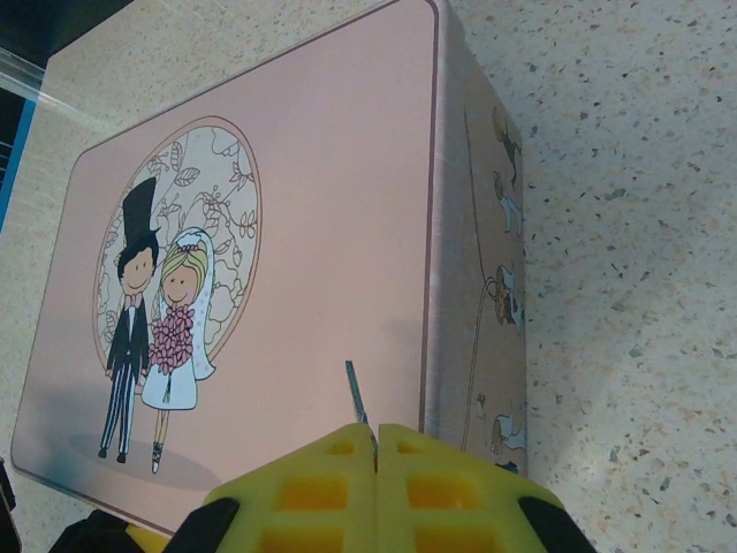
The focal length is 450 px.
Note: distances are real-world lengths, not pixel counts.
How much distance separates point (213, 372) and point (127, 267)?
0.282ft

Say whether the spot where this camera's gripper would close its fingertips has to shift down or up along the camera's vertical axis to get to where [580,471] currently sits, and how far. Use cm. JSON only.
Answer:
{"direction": "down", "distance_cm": 3.4}

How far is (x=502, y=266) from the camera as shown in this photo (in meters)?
0.166

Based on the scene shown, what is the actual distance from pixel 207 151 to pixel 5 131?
680 mm

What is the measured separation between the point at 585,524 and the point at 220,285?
0.510ft

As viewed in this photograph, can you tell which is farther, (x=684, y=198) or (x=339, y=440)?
(x=684, y=198)

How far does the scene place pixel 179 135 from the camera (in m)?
0.203

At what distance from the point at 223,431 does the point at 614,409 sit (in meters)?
0.136

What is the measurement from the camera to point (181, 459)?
0.522 feet

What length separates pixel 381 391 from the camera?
0.119m

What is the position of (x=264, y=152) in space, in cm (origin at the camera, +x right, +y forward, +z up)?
(-3.9, 16.6, 4.7)

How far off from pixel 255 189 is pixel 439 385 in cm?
9.9

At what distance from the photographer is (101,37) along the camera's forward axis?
0.526 meters

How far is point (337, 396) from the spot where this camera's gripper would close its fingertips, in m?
0.035

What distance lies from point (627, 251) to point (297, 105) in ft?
0.436

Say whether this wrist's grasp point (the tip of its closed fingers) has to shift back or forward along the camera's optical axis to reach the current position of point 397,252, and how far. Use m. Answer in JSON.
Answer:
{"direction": "forward", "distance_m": 0.032}

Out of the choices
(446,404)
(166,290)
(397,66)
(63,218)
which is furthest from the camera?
(63,218)

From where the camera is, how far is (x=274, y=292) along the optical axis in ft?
0.487

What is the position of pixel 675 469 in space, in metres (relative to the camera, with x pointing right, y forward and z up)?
(0.100, 0.146, -0.062)

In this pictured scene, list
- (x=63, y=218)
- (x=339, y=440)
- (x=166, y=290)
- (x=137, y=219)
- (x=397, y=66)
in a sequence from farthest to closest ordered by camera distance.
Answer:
(x=63, y=218) > (x=137, y=219) > (x=166, y=290) > (x=397, y=66) > (x=339, y=440)

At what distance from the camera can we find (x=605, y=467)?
15.7 centimetres

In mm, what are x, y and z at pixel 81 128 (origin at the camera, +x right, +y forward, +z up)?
(-324, 500, 171)

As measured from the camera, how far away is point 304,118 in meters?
0.157

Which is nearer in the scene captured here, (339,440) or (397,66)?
(339,440)

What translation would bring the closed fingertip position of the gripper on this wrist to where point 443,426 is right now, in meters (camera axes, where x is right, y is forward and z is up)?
(0.017, 0.020, -0.002)

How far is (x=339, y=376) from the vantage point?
12.7 centimetres

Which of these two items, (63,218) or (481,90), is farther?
(63,218)
